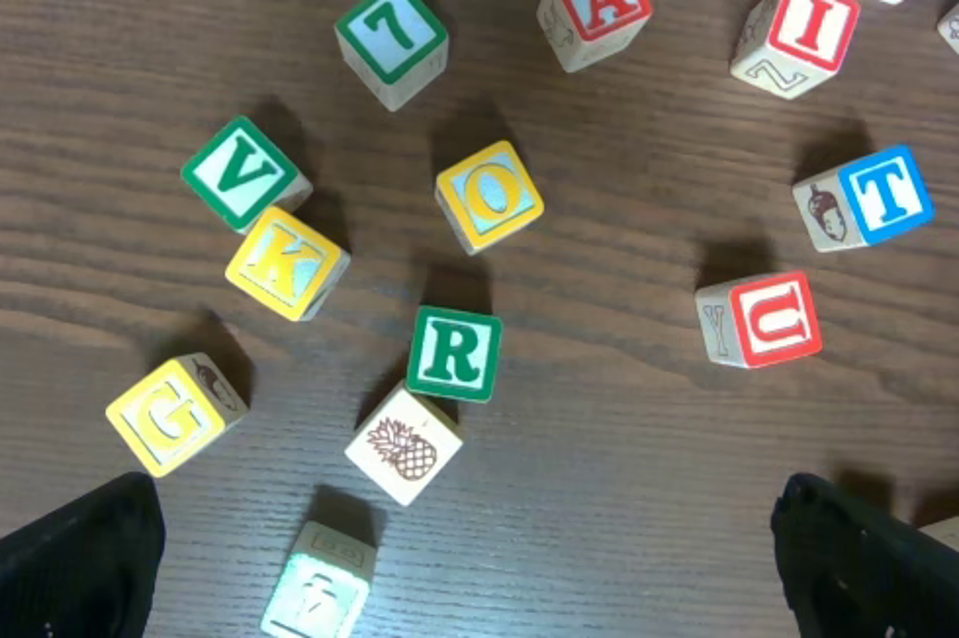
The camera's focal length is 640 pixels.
Along where the gripper points, the separation between its tips and the pineapple block at x=408, y=441 is 10.2 centimeters.
The jaws are nearer to one of the red-faced block at x=756, y=312 and the yellow-edged block at x=286, y=267, namely the yellow-edged block.
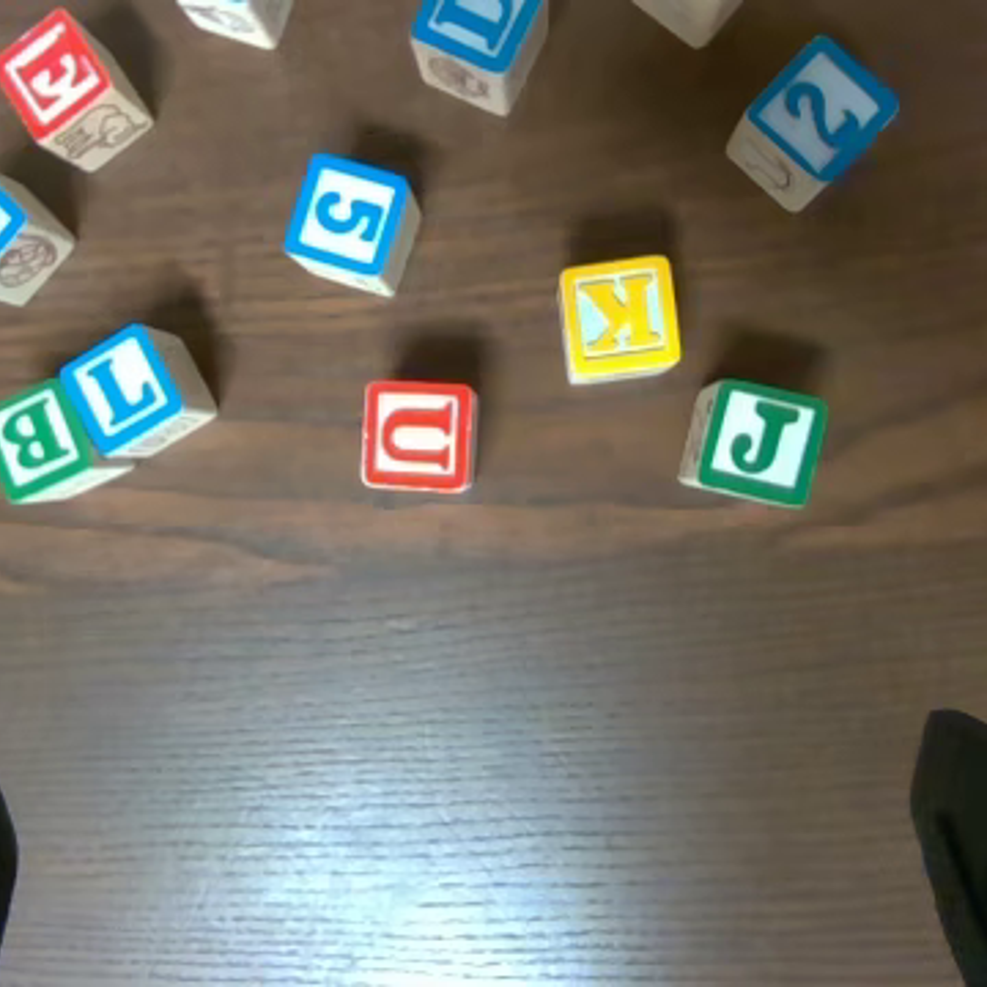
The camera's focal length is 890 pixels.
Along where the gripper points, the separation between its tips and the yellow cube at x=618, y=297 is 17.3 centimeters.
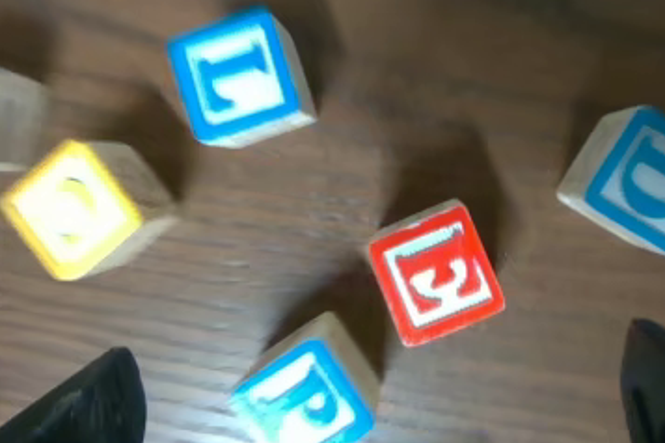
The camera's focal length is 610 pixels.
Along where the gripper points, the separation between its tips and the yellow cube at x=90, y=207 is 7.6 centimeters.
